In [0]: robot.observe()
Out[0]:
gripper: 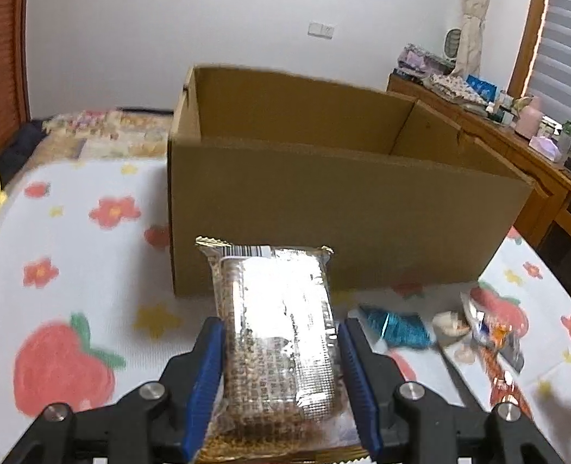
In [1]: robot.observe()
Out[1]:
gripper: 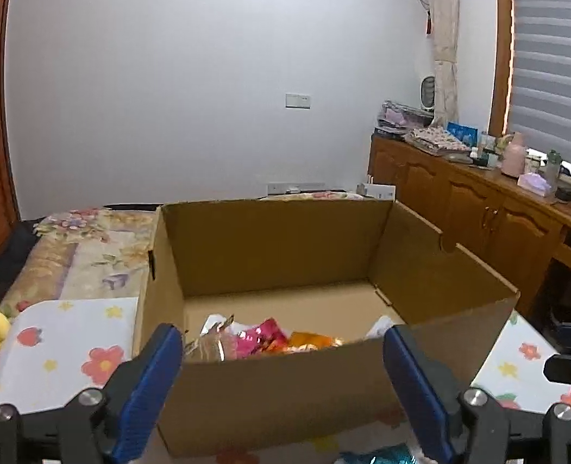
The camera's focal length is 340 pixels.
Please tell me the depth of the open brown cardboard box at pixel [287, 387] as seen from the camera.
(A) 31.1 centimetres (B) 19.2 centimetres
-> (B)
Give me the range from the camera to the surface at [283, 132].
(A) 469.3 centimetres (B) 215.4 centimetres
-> (B)
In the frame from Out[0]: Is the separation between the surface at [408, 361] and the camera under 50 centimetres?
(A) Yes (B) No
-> (A)
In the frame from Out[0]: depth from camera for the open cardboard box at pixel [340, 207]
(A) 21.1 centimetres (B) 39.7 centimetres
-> (A)
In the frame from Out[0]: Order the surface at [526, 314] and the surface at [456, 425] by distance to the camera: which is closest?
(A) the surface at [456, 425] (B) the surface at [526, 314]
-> (A)
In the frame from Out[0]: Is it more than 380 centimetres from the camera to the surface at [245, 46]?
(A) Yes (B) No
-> (B)
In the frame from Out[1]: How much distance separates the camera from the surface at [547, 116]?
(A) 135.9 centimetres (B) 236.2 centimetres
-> (A)
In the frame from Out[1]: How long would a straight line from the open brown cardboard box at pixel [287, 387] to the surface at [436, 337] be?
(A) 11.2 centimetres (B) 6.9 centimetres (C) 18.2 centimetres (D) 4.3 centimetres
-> (A)
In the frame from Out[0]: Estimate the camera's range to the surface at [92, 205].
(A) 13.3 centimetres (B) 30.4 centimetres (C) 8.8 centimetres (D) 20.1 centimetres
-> (B)
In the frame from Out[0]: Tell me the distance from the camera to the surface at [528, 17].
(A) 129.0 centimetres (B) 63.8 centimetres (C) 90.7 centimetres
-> (A)
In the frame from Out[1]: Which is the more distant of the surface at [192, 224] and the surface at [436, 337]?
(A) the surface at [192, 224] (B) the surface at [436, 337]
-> (A)
